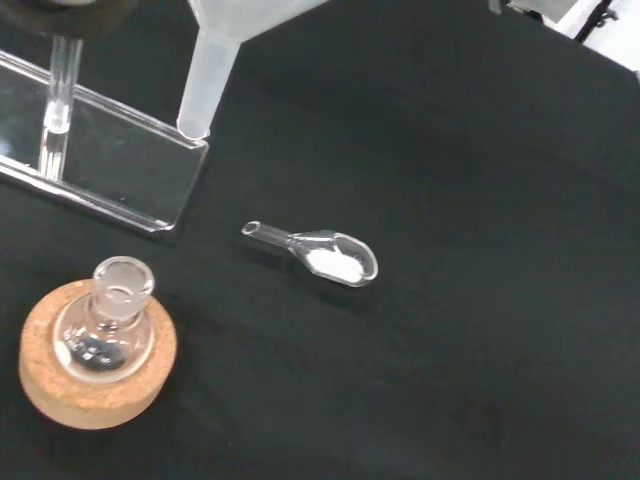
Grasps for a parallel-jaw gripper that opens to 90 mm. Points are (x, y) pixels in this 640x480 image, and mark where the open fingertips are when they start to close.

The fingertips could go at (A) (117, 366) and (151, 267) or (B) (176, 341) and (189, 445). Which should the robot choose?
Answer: A

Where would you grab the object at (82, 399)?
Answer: [[48, 281], [180, 323]]

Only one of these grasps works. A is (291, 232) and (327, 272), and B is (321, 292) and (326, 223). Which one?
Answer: B

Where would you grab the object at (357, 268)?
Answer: [[308, 275], [309, 230]]

